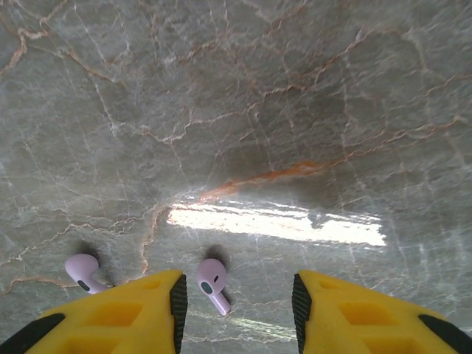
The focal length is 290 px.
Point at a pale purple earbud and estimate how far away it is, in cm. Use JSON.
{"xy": [210, 271], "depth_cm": 12.8}
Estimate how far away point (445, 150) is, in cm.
10.2
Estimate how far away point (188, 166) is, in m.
0.125
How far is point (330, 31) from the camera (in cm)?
9.8
